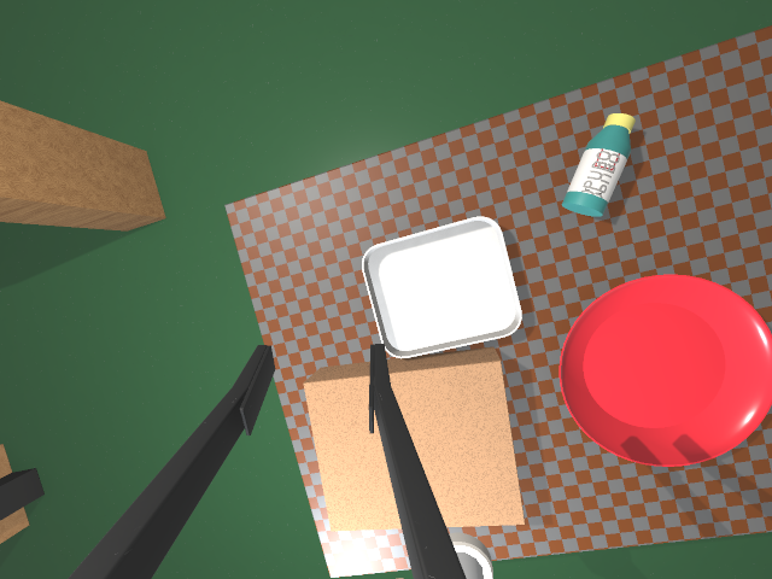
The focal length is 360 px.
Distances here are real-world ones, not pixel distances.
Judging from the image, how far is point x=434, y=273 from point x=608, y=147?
25.1 cm

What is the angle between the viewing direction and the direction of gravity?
11 degrees

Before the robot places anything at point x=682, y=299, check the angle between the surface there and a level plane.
28 degrees

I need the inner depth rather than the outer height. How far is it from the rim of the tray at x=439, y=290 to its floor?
3.0 cm

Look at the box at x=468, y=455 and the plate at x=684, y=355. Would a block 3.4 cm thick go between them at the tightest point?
Yes

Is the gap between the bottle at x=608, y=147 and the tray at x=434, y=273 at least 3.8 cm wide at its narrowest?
Yes

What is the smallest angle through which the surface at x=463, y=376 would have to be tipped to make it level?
0 degrees

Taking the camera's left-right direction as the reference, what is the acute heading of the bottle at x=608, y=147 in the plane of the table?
70 degrees

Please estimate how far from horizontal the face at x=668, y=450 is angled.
36 degrees

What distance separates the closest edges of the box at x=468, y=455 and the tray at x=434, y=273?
0.7 cm

